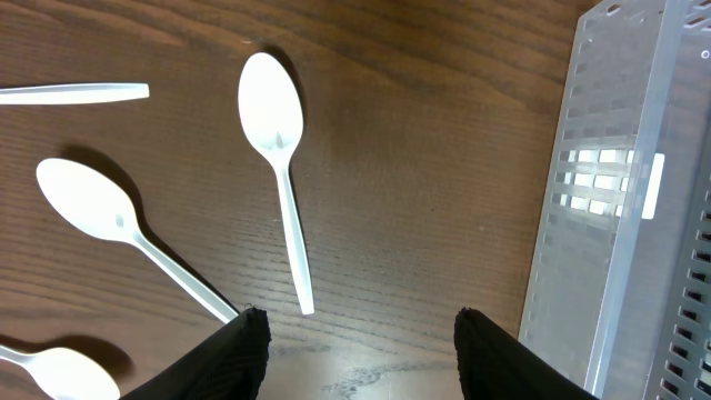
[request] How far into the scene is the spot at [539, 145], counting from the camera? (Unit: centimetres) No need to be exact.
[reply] 24 cm.
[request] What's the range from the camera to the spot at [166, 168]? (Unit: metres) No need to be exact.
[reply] Roughly 0.23 m.
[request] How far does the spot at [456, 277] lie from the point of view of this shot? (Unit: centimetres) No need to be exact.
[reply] I'd say 25 cm.
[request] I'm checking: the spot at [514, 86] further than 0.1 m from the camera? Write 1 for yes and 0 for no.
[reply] 1
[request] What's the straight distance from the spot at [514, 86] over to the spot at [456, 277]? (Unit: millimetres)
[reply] That's roughly 134 mm.
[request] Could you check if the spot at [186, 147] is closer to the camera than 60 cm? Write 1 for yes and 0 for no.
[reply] 1
